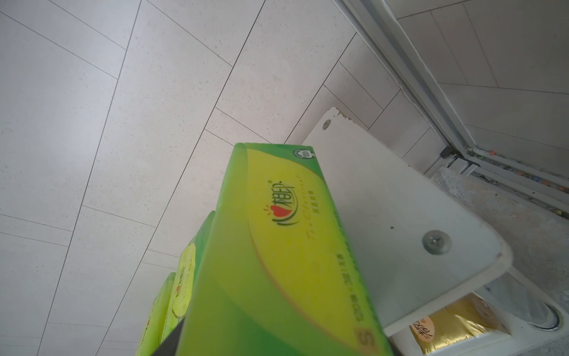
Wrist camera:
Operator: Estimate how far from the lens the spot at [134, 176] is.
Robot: The range from the camera to the spot at [134, 176] is 34 cm.
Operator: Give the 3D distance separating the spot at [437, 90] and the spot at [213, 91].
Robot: A string stretched from the spot at [437, 90] to the spot at [213, 91] would measure 37 cm.
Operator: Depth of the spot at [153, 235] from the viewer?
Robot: The estimated depth of the spot at [153, 235] from the camera is 40 cm.
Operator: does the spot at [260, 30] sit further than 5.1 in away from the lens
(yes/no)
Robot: yes
